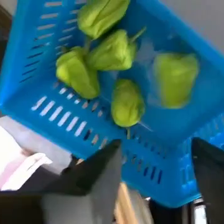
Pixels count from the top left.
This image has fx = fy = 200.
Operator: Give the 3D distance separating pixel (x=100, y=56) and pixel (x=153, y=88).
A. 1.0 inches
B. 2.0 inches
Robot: B. 2.0 inches
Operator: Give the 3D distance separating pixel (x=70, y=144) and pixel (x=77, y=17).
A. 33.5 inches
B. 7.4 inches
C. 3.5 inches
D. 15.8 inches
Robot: C. 3.5 inches
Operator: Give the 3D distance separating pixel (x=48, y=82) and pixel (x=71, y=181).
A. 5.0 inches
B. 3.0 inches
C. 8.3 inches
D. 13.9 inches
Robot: A. 5.0 inches
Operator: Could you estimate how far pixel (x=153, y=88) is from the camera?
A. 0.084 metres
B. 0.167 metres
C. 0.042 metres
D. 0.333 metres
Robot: B. 0.167 metres
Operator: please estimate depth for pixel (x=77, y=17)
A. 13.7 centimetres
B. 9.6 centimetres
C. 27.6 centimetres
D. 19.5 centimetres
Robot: A. 13.7 centimetres
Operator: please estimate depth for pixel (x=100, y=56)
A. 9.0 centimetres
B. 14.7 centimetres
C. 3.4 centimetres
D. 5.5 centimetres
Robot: B. 14.7 centimetres
